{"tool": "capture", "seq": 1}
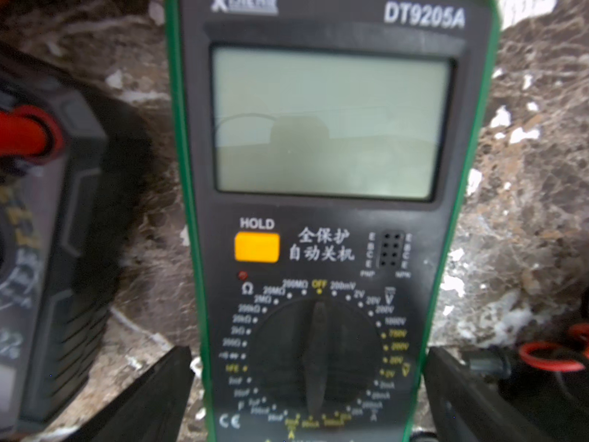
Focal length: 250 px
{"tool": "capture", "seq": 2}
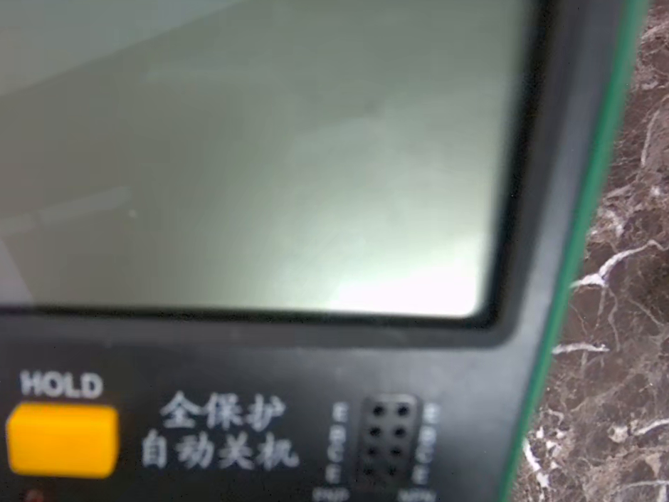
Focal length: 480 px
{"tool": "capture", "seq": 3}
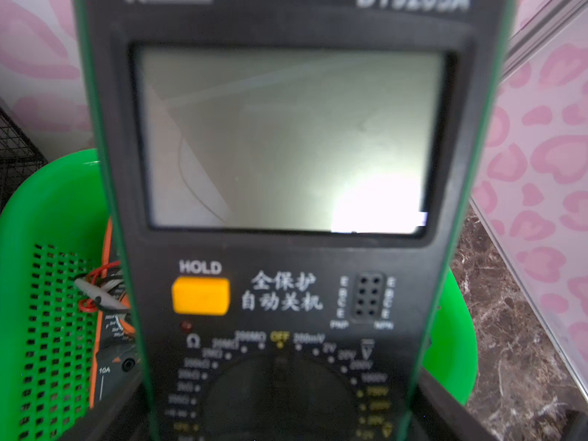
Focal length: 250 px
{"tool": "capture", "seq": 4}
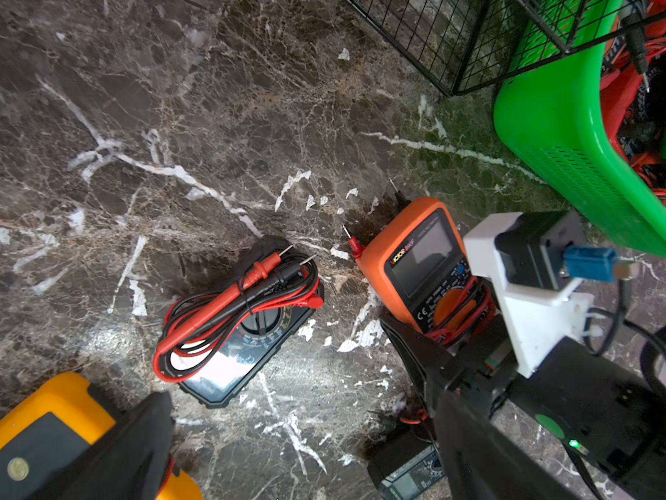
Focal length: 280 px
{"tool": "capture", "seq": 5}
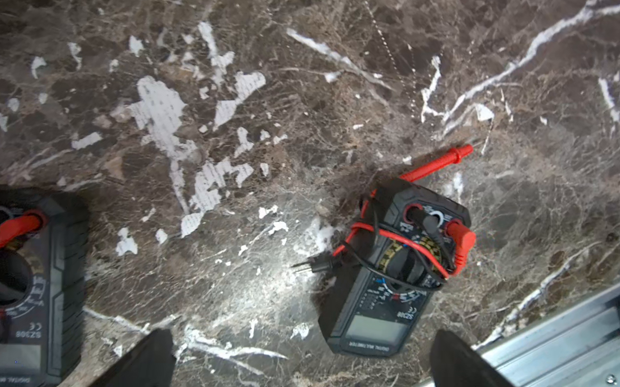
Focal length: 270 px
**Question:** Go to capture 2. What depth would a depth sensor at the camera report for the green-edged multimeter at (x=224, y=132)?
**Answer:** 4.6cm.

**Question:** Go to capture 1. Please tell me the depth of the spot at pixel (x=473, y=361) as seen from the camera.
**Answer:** That's 10.4cm.

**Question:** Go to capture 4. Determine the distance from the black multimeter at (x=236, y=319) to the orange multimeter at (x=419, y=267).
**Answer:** Approximately 14.5cm.

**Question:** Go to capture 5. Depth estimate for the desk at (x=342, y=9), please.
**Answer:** That's 19.4cm.

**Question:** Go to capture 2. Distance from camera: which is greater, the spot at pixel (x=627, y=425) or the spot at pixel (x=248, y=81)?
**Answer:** That's the spot at pixel (x=627, y=425).

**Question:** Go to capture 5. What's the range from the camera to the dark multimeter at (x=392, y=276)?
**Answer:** The dark multimeter at (x=392, y=276) sits about 17.7cm away.

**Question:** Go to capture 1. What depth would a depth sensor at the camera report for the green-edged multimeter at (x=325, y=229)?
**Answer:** Roughly 6.9cm.

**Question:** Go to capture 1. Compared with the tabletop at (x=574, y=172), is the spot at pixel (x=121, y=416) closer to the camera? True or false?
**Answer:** True.

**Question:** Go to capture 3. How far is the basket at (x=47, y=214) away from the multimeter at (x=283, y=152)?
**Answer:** Approximately 23.3cm.

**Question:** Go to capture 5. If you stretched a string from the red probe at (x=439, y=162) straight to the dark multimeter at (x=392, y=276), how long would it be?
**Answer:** It's about 9.0cm.

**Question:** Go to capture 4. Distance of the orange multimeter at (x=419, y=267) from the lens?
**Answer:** Depth: 23.2cm.

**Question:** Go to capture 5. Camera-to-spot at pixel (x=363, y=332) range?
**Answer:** The spot at pixel (x=363, y=332) sits about 18.9cm away.

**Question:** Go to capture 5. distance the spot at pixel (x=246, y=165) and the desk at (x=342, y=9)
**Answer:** It comes to 12.4cm.

